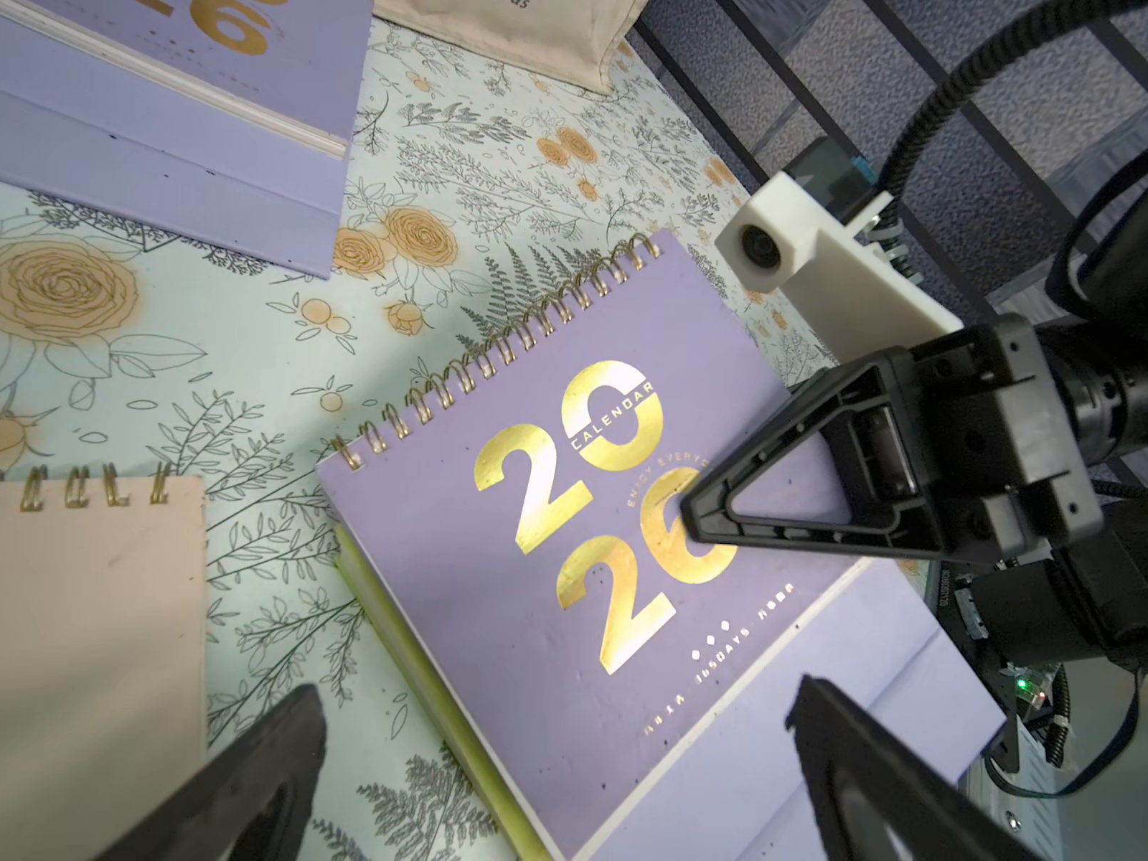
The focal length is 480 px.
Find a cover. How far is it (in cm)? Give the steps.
Location: (594, 629)
Edges: (493, 360), (723, 702)
Size in pixels = √((723 − 493)² + (702 − 360)²) = 412 px
Physical size ≈ 13.1 cm
Distance = focal length × physical size / size in pixels = 480 × 13.1 / 412 = 15.3 cm
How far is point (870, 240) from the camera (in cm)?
17.8
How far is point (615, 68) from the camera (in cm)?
55.3
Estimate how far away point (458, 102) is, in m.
0.346
